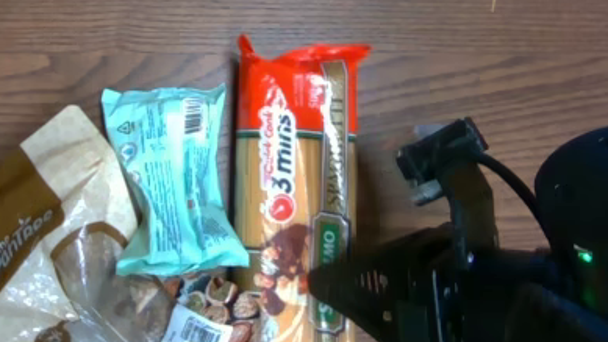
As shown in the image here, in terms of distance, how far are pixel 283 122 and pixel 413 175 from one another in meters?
0.09

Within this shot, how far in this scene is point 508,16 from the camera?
0.43 m

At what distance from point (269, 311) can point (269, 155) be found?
0.10 meters

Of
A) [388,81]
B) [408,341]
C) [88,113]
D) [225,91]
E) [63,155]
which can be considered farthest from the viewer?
[388,81]

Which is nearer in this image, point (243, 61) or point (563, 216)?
point (563, 216)

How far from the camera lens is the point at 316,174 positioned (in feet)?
1.13

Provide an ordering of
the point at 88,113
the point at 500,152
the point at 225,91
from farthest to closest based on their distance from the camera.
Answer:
the point at 500,152 > the point at 225,91 > the point at 88,113

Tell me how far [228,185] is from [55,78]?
14.2 cm

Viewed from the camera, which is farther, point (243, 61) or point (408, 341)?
point (243, 61)

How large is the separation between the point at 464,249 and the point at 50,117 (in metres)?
0.27

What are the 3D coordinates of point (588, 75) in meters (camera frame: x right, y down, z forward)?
(0.233, -0.080, 0.449)

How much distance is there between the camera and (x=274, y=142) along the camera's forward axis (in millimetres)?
337

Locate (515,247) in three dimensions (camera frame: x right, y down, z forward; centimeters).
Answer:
(16.2, 5.9, 42.8)

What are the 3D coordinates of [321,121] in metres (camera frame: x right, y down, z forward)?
(0.010, -0.034, 0.344)

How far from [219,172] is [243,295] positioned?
8.7 centimetres

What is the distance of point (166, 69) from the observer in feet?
1.14

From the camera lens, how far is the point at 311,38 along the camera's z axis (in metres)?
0.38

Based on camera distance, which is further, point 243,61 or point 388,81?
point 388,81

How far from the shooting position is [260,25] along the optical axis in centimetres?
36.8

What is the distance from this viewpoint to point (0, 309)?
0.980 ft

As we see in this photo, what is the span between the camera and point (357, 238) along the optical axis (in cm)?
38.9

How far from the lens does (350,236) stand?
14.10 inches

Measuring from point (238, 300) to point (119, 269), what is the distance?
0.08m
